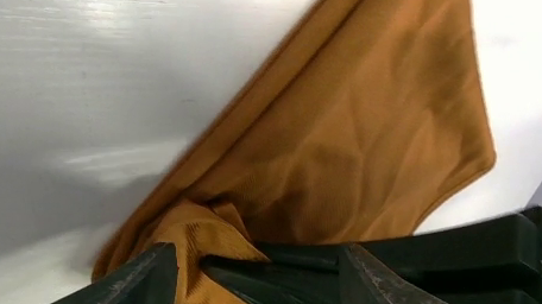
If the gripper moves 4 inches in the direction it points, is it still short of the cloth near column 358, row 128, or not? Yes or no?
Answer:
no
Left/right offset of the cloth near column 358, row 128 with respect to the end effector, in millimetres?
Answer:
The lateral move that lines the hand up with the cloth near column 358, row 128 is 46 millimetres right.
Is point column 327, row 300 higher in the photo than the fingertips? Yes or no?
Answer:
No.
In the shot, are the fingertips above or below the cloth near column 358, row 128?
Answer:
In the shot, the fingertips are below the cloth near column 358, row 128.
